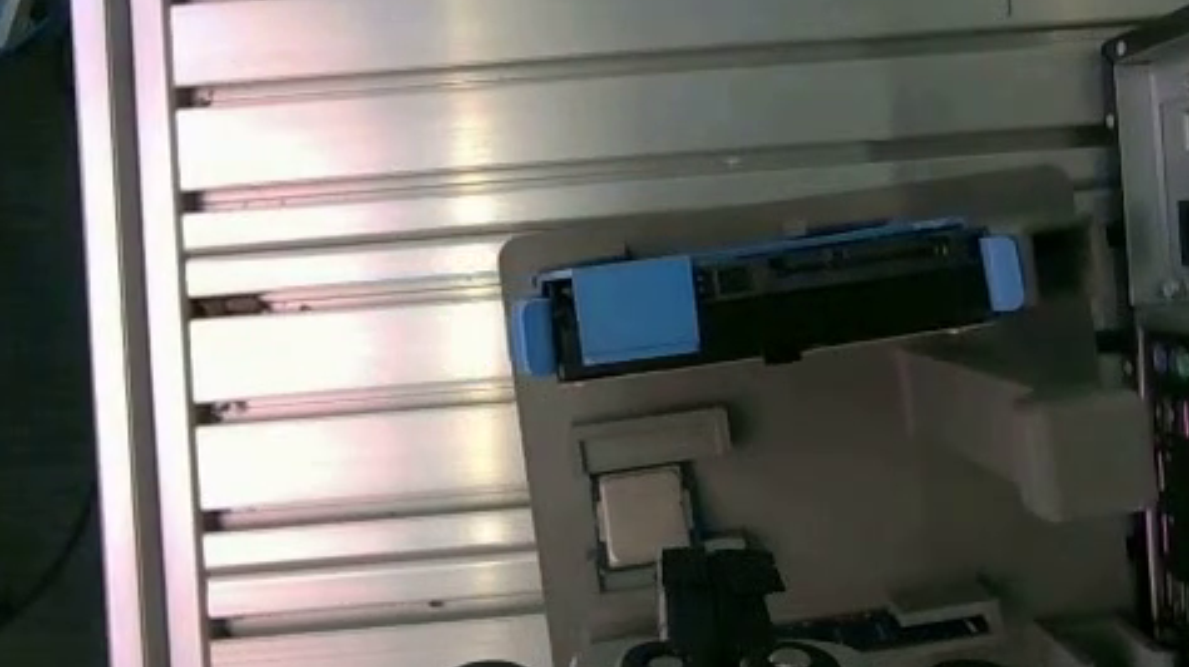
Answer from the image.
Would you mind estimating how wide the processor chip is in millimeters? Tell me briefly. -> Probably around 33 mm.
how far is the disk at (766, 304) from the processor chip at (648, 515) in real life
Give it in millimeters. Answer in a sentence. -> That's roughly 162 mm.
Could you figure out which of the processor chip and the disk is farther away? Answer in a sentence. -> I'd go with the processor chip.
